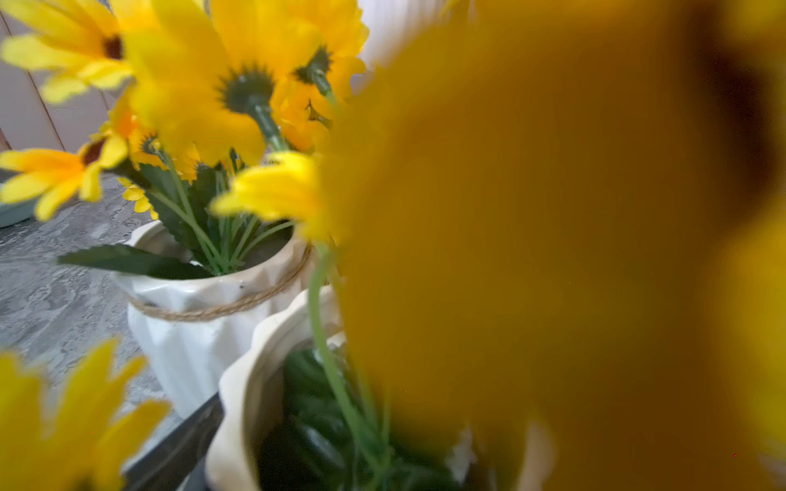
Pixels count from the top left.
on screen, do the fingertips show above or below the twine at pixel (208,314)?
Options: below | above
below
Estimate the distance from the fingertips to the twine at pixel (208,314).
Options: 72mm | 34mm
72mm
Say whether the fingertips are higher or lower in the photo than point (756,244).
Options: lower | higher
lower
